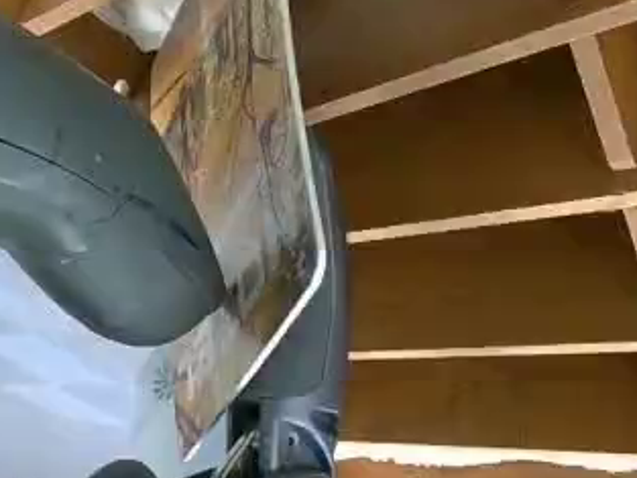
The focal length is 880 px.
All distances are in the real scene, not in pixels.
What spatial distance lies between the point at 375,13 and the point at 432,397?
0.264ft

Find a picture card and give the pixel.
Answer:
[239,173]

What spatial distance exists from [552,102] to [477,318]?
38 mm

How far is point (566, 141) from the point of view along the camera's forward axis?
13.2cm

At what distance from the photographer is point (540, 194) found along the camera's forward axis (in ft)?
0.425

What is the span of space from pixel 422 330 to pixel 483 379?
0.025 meters

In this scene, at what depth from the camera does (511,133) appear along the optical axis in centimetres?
14.0

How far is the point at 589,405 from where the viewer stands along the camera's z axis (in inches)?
6.33

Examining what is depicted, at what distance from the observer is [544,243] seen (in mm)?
156

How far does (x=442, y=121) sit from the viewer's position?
150mm

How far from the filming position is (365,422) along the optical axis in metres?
0.188

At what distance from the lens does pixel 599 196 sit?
0.124 m

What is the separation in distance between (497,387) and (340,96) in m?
0.071

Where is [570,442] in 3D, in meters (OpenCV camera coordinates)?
(0.044, 0.036, 0.158)

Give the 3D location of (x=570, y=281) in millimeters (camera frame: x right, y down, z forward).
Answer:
(40, 7, 148)
